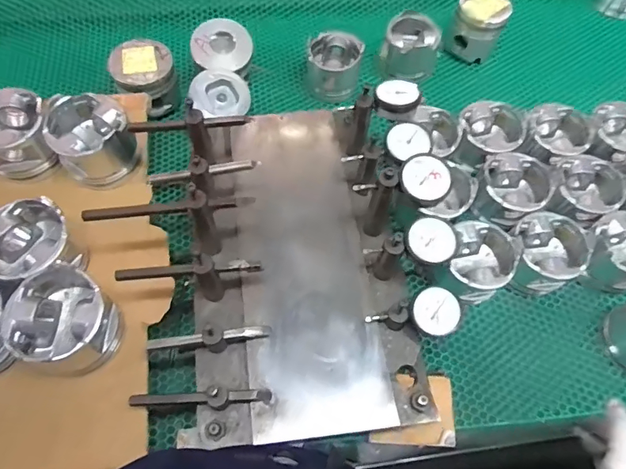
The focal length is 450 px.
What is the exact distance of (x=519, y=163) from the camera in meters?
0.716

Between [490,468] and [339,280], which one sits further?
[490,468]

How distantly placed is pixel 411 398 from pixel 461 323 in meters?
0.212

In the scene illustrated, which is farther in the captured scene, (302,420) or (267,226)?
(267,226)

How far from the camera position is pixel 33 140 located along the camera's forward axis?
0.570 m

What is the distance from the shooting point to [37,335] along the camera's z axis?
1.546ft

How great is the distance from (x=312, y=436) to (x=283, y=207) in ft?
0.903

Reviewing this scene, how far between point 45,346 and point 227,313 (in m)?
0.201

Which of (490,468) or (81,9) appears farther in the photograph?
(490,468)

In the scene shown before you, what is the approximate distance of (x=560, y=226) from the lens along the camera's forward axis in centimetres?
67.9

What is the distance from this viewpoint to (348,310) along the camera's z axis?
513mm

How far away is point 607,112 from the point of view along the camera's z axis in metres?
0.791

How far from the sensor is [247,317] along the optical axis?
1.665ft

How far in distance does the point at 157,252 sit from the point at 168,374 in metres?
0.166

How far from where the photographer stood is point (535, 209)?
67.5 centimetres

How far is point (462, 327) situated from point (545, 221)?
19.1 cm

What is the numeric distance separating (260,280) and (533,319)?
16.50 inches

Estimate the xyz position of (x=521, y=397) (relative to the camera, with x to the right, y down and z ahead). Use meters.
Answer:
(0.283, 0.223, 0.625)

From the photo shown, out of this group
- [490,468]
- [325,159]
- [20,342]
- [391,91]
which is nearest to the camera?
[20,342]

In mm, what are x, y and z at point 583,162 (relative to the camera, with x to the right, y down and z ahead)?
(419, -111, 726)

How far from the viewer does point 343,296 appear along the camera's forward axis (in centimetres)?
52.1

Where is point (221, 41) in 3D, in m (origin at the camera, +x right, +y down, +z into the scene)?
(-0.155, -0.327, 0.777)

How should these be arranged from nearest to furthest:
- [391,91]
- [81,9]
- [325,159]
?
[391,91], [325,159], [81,9]
